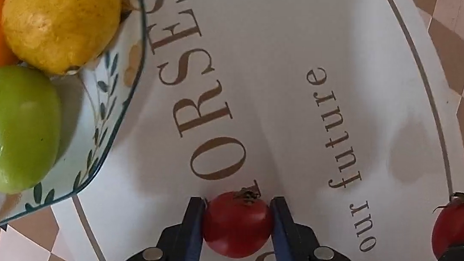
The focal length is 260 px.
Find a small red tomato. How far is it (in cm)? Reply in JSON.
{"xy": [238, 224], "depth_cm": 10.6}
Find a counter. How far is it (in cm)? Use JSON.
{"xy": [319, 17], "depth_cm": 13.6}
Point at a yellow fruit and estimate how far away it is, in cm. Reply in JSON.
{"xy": [61, 13], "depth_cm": 8.7}
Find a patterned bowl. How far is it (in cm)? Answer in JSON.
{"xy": [114, 85], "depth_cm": 11.8}
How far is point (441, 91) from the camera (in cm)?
13.7
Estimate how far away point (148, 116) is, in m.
0.134
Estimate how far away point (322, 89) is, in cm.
13.6
